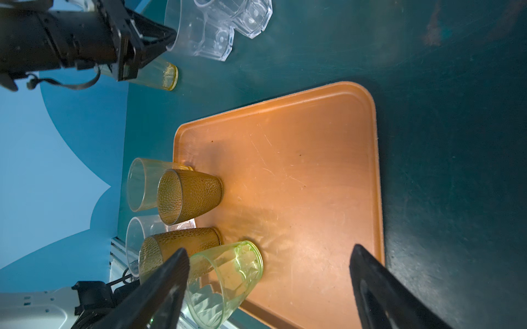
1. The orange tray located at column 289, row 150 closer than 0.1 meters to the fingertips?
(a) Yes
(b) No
(b) No
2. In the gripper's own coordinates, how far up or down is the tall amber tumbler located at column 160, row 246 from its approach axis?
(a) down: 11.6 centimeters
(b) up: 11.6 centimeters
(a) down: 11.6 centimeters
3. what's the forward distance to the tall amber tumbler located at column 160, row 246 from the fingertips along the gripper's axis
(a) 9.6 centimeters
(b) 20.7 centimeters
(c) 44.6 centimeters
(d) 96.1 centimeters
(a) 9.6 centimeters
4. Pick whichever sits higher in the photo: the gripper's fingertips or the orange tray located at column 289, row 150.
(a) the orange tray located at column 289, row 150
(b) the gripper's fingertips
(a) the orange tray located at column 289, row 150
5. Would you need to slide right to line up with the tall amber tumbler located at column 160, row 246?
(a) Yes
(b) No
(b) No
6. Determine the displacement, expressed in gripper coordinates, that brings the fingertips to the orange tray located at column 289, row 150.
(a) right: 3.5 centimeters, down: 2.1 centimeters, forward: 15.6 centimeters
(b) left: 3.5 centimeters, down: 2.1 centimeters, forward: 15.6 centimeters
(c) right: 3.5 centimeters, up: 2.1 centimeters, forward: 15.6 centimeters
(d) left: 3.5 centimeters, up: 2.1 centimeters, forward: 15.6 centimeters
(a) right: 3.5 centimeters, down: 2.1 centimeters, forward: 15.6 centimeters
